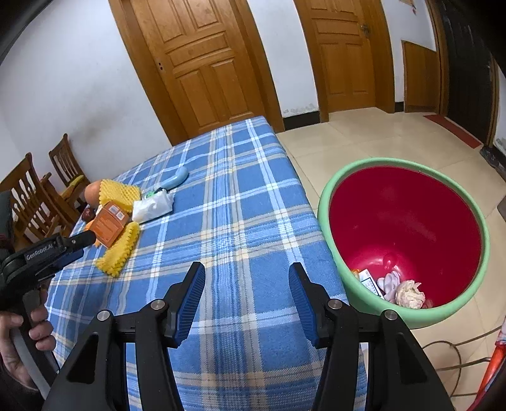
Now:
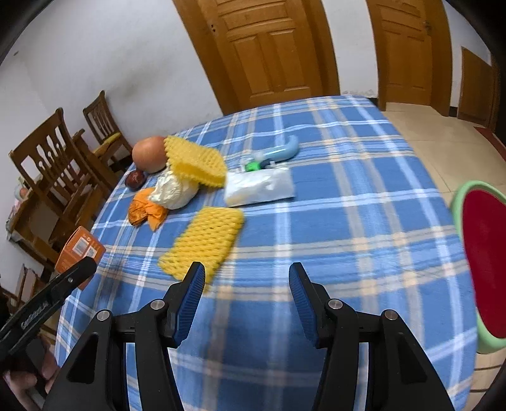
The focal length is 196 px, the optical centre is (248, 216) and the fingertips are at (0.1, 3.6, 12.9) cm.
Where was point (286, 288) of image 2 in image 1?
[158, 268]
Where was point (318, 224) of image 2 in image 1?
[183, 226]
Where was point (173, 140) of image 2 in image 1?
[104, 183]
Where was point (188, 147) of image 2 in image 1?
[114, 187]
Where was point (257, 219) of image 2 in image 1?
[150, 229]
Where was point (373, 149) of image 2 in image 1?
[243, 162]
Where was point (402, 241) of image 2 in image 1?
[240, 226]
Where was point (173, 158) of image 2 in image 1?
[102, 196]
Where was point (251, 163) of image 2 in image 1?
[151, 192]
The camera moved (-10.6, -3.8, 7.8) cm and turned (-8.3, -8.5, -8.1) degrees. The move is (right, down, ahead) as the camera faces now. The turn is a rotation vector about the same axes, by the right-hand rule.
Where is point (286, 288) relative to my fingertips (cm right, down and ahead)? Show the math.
Match in image 1: (158, 268)
Lens distortion: too large to triangulate
Depth ≈ 13.9 cm
Right of the camera ≈ 2.9 cm
Down from the camera ≈ 5.4 cm
Offset = (right, down, depth) - fingertips = (2.9, 5.4, 13.9) - (0.1, 3.6, 12.9) = (2.8, 1.8, 1.0) cm
Would closing now pinch that exact spot? no
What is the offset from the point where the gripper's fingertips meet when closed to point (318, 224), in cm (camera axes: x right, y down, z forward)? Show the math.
Match in image 1: (183, 226)
Lens distortion: too large to triangulate
Depth ≈ 16.3 cm
Right of the camera ≈ 6.1 cm
Down from the camera ≈ 0.7 cm
Offset = (right, down, depth) - fingertips = (6.1, 0.7, 16.3) - (0.1, 3.6, 12.9) = (6.0, -2.9, 3.4) cm
Would closing now pinch that exact spot? no
